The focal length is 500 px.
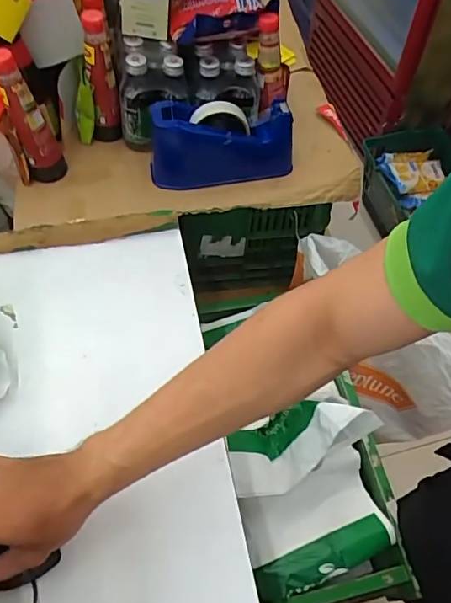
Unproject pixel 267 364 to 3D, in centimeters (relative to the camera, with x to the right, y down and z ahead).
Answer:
(3.2, 4.7, 37.1)

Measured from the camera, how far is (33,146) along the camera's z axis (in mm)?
695

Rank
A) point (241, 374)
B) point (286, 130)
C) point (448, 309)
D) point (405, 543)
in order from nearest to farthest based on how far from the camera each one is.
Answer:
point (448, 309) → point (241, 374) → point (405, 543) → point (286, 130)

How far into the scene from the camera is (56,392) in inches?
22.28

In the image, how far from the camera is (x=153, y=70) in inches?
27.42

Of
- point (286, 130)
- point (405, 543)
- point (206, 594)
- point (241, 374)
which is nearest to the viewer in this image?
point (241, 374)

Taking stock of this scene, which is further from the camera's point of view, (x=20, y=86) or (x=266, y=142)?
(x=266, y=142)

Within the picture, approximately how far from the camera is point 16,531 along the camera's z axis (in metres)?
0.397

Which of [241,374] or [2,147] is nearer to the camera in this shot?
[241,374]

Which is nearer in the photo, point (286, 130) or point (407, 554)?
point (407, 554)

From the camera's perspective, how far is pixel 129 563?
0.483 meters

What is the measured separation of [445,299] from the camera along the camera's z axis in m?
0.268

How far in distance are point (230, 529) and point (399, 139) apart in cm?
149.5

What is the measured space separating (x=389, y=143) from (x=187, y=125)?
1.177 meters

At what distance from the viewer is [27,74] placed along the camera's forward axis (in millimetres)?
703

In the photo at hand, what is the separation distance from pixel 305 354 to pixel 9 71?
0.514 m

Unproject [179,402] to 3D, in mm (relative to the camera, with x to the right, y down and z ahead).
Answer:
(-35, 79, 392)

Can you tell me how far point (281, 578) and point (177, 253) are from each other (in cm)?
41.9

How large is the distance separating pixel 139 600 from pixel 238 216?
52.2 cm

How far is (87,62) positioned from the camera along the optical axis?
700 mm

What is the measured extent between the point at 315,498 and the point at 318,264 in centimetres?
34.6

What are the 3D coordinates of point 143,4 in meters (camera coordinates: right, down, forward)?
(-0.112, -0.406, 0.678)

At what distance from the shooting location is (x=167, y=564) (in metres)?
0.481
